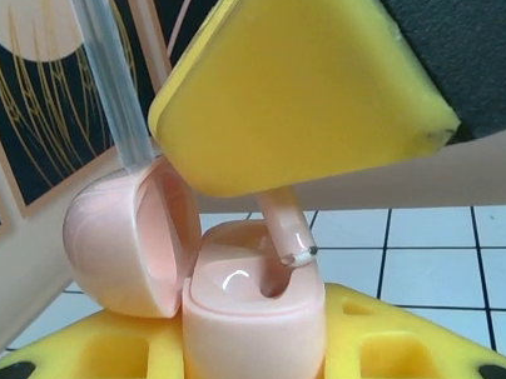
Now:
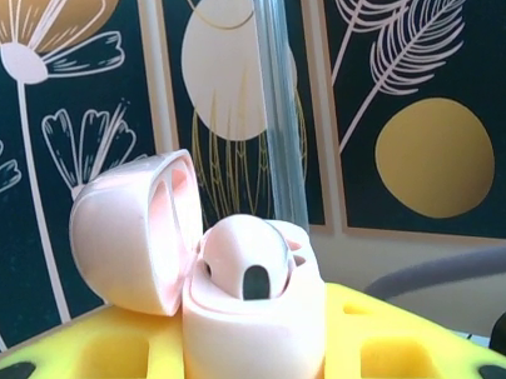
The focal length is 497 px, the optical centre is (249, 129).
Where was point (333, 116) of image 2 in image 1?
[155, 18]
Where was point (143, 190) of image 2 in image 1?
moved
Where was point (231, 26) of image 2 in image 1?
out of view
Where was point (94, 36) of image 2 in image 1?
out of view
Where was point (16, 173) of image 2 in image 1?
out of view
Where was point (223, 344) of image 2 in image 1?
moved
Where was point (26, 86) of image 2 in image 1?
out of view
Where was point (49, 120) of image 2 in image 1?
out of view
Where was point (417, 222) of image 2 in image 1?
hidden
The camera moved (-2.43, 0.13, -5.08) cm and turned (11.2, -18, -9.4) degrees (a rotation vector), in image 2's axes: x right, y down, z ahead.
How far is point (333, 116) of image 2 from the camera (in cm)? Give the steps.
Match in image 1: (155, 18)
Lens distortion: small
Without the rotation = (155, 18) rotated by (-11.2, 18, 9.4) degrees = (324, 117)
Disparity in x = 324 − 333 = -9 px, too small to triangulate
Depth by eye ≈ 83.2 cm
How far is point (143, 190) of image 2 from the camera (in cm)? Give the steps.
Match in image 1: it moved, so can't triangulate
Depth by eye ≈ 7.7 cm
